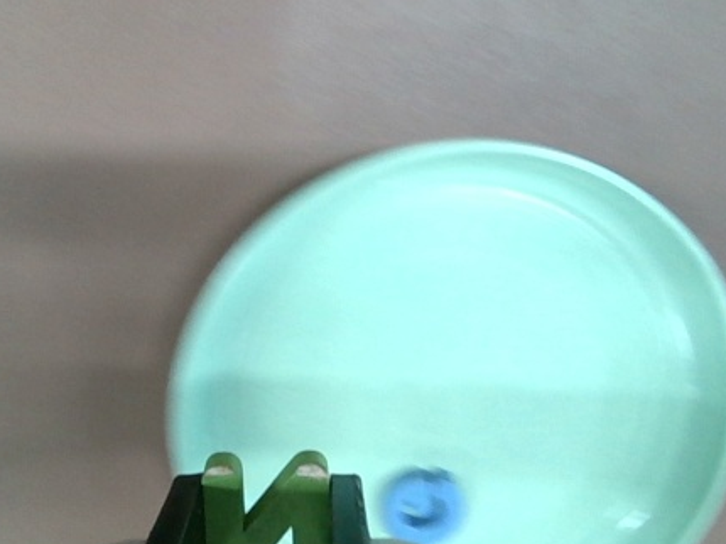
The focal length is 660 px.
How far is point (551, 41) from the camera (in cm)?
22.0
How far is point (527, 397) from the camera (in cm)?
24.5
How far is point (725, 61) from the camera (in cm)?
22.3
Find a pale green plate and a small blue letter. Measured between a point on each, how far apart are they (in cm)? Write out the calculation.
Pale green plate: pixel (561, 286), depth ≈ 23.5 cm
Small blue letter: pixel (419, 504), depth ≈ 24.9 cm
Offset in the image plane ≈ 9.7 cm
Depth offset = 24.9 - 23.5 = 1.4 cm
Distance = sqrt(offset in the image plane^2 + depth offset^2) = sqrt(9.7^2 + 1.4^2) = 9.8 cm
